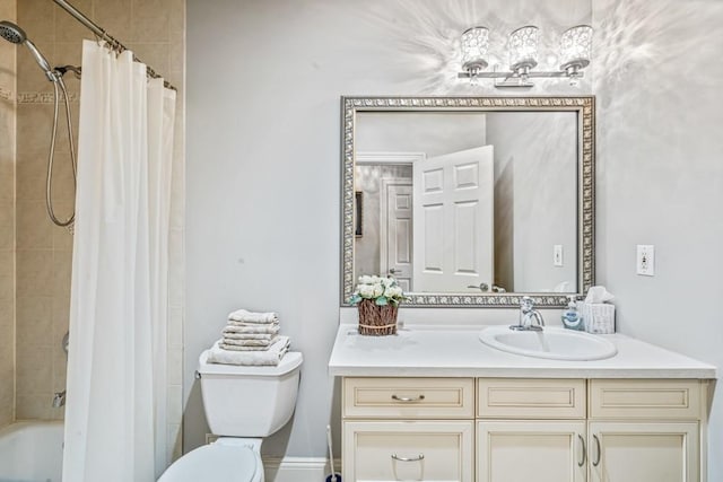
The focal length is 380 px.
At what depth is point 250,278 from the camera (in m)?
1.86

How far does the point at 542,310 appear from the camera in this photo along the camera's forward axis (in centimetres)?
183

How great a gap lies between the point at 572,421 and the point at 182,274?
173cm

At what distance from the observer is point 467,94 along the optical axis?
6.02 feet

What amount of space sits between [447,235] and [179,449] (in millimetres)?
1672

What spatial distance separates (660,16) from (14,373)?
10.6 ft

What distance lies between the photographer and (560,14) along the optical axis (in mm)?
1838

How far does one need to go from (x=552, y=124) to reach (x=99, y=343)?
6.86 ft

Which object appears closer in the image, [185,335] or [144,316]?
[144,316]

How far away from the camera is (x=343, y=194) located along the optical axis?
1.83 metres

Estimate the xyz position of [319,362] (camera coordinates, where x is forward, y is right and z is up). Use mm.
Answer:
(1859, -206, -592)

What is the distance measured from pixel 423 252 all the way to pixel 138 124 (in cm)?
129

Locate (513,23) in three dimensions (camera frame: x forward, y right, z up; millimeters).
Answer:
(1844, 731, 1049)

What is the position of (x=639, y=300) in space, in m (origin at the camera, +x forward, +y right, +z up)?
(1.57, 1.14, -0.24)

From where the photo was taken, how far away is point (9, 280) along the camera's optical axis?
1.83 meters

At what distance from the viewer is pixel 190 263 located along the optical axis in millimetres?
1864

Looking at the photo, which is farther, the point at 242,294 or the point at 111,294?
the point at 242,294

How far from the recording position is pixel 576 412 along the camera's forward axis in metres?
1.26

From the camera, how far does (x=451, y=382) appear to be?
1271mm

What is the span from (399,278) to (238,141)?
3.34 feet
